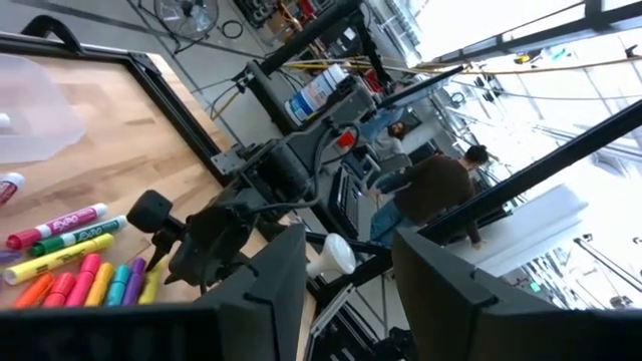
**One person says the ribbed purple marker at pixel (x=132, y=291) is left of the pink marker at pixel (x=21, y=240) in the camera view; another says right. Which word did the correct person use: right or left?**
right

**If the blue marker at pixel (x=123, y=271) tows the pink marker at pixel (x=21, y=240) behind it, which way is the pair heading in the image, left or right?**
right

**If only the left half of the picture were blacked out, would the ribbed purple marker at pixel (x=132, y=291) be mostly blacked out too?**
yes

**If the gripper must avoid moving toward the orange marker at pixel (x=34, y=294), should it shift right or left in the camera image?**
right

